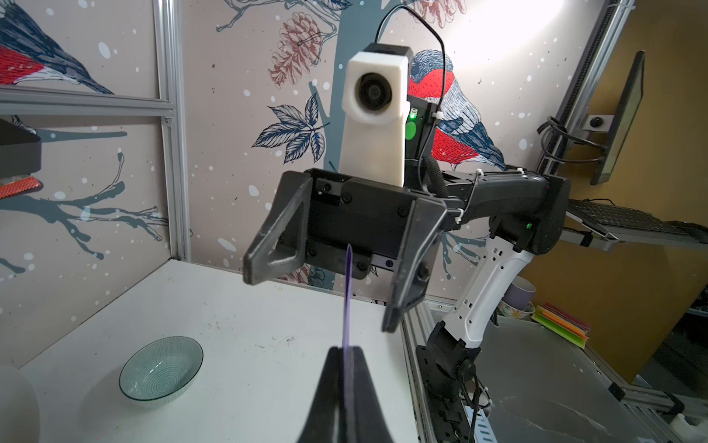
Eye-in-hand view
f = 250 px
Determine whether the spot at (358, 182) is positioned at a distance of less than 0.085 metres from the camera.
No.
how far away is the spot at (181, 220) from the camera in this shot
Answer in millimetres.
I'd estimate 779 millimetres.
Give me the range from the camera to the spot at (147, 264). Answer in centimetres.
72.3 centimetres, roughly.
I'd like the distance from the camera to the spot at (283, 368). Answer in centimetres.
The depth is 51.7 centimetres.
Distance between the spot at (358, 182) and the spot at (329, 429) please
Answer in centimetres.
Approximately 13.6 centimetres.
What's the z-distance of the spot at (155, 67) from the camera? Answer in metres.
That's 0.625 metres.
